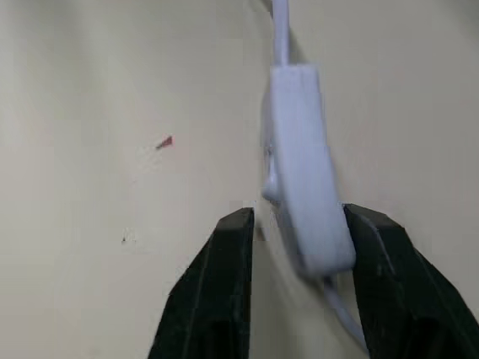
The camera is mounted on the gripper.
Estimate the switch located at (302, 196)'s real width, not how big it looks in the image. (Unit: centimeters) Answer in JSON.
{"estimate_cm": 1.8}
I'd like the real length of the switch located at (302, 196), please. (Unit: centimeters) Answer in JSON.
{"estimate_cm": 5.6}
